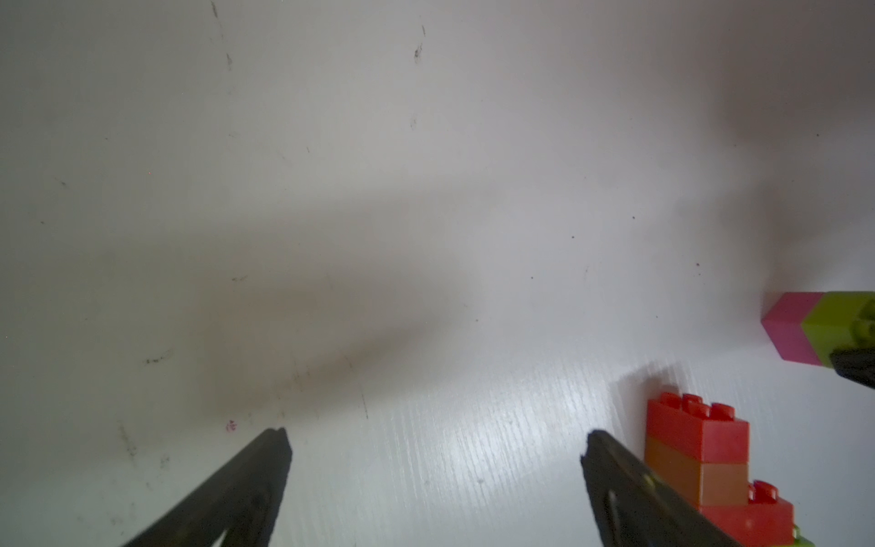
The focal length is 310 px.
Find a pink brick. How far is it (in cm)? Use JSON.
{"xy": [782, 322], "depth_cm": 19.6}
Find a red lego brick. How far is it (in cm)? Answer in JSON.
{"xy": [700, 430], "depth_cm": 15.4}
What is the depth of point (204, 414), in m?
0.133
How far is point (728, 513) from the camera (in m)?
0.153
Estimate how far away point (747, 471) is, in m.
0.157
